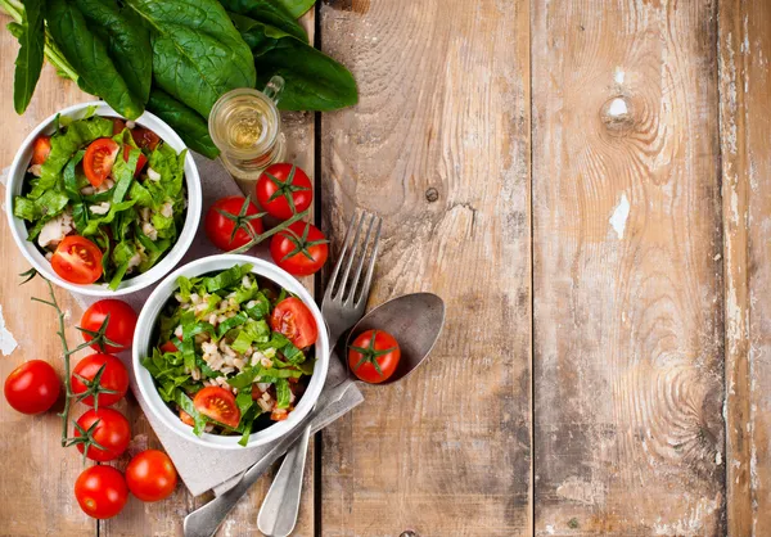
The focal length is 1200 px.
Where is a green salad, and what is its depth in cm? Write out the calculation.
Pixel: (231, 352)
Edges: (193, 432), (269, 283)
Size in pixels = √((269 − 193)² + (432 − 283)²) = 167 px
Actual size ≈ 9.3 cm
Depth = focal length × actual size ÷ size in pixels = 1200 × 9.3 ÷ 167 = 66.8 cm
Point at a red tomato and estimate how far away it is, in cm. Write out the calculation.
Pixel: (229, 224)
Edges: (210, 239), (253, 204)
Size in pixels = √((253 − 210)² + (239 − 204)²) = 55 px
Actual size ≈ 3.2 cm
Depth = focal length × actual size ÷ size in pixels = 1200 × 3.2 ÷ 55 = 69.8 cm
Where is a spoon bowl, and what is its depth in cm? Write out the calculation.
Pixel: (406, 329)
Edges: (348, 371), (442, 301)
Size in pixels = √((442 − 348)² + (371 − 301)²) = 117 px
Actual size ≈ 7.0 cm
Depth = focal length × actual size ÷ size in pixels = 1200 × 7.0 ÷ 117 = 71.8 cm
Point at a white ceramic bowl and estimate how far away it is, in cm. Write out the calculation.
Pixel: (147, 348)
Edges: (139, 315), (319, 395)
Size in pixels = √((319 − 139)² + (395 − 315)²) = 197 px
Actual size ≈ 11.0 cm
Depth = focal length × actual size ÷ size in pixels = 1200 × 11.0 ÷ 197 = 67.0 cm
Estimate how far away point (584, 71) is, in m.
0.738
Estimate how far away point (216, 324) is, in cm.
66.9
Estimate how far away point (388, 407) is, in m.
0.724
